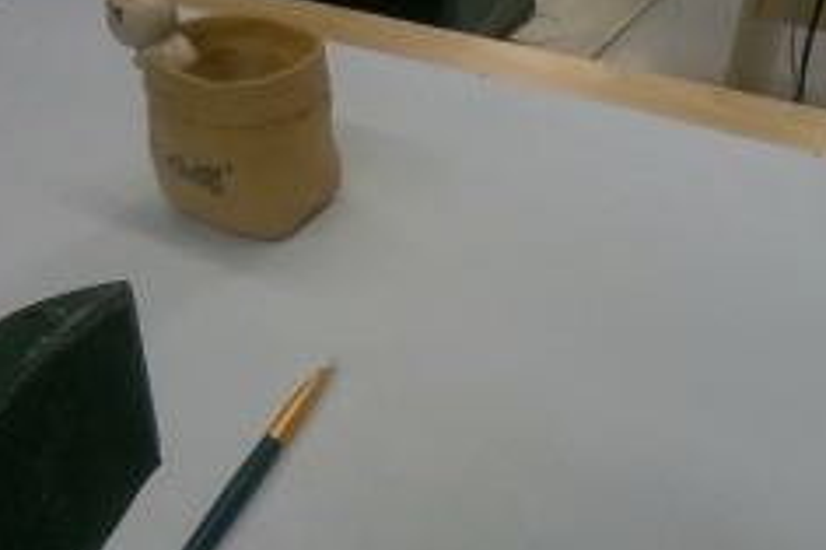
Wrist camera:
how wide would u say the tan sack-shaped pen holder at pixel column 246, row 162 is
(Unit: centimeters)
8
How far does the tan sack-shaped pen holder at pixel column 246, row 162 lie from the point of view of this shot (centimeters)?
32
